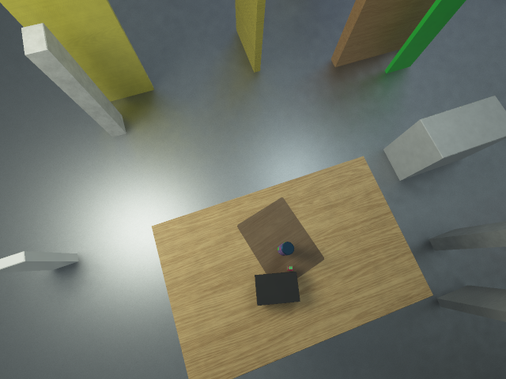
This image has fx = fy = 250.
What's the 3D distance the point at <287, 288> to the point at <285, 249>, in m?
~0.175 m

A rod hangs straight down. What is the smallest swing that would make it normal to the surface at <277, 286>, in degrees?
~0 degrees

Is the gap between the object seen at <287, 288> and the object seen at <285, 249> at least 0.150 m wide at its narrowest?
nope

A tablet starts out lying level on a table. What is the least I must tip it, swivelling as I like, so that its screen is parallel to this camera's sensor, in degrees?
~16 degrees

